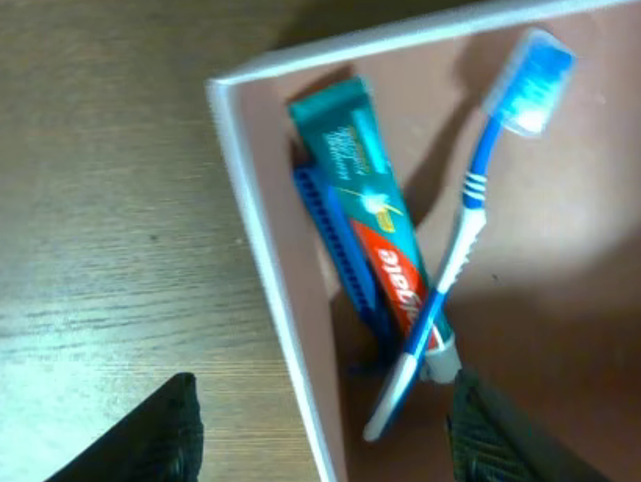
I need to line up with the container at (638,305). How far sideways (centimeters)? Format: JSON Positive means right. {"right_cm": 14.9}
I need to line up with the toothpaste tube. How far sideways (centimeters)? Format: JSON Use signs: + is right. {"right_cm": 0.2}
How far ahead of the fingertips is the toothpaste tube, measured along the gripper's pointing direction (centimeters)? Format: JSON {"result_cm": 13.4}
